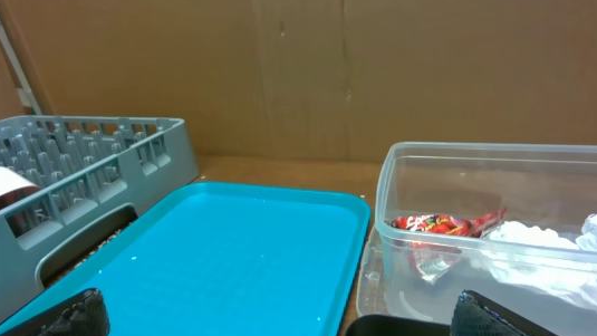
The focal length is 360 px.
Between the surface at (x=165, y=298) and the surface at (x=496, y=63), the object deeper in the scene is the surface at (x=496, y=63).
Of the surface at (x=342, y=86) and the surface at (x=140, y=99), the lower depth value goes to the surface at (x=342, y=86).
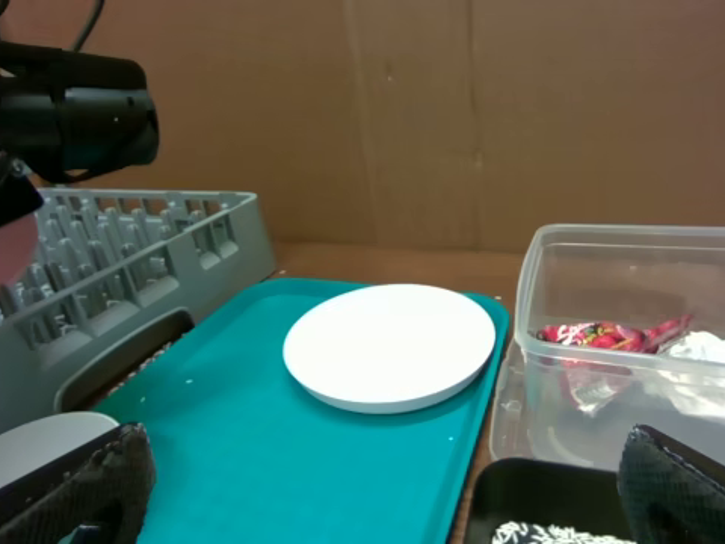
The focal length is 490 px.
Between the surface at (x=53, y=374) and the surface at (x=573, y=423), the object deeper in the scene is the surface at (x=53, y=374).
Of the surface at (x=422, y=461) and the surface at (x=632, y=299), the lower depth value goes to the surface at (x=422, y=461).
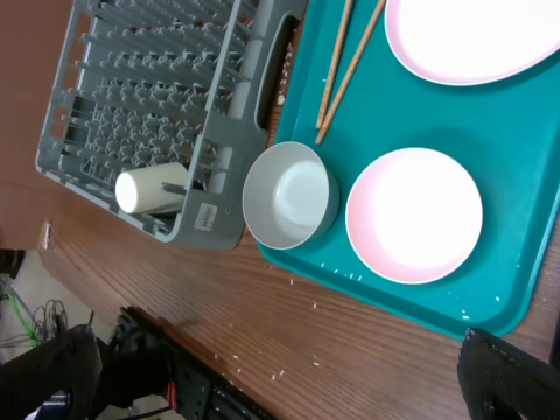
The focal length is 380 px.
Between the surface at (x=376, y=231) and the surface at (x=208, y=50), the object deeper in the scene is the surface at (x=208, y=50).
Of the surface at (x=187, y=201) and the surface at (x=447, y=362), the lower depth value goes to the surface at (x=447, y=362).
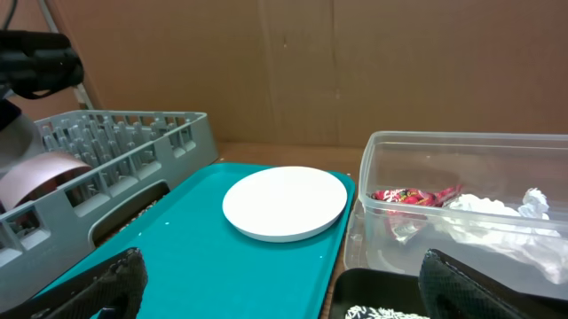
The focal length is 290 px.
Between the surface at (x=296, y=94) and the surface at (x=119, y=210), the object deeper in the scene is the surface at (x=296, y=94).
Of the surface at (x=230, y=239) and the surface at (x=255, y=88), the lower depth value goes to the surface at (x=230, y=239).
